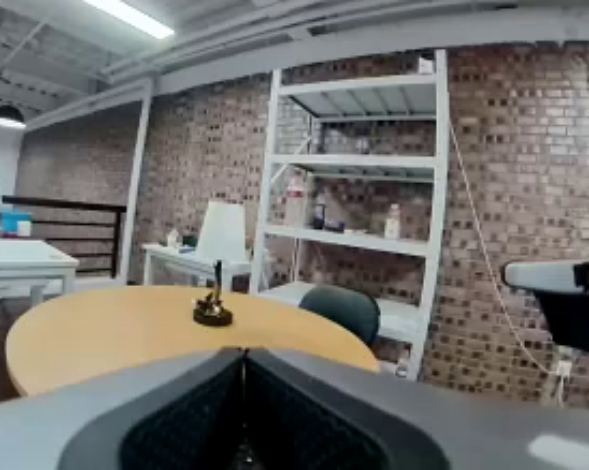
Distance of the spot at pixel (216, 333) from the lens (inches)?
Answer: around 38.0 inches
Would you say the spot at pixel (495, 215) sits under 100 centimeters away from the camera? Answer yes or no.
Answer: no
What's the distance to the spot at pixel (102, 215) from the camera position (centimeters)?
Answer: around 384.1 centimeters
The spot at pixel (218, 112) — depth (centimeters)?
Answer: around 305.6 centimeters
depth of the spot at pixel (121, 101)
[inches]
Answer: around 149.6 inches
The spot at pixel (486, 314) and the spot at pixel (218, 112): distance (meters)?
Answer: around 2.858 meters
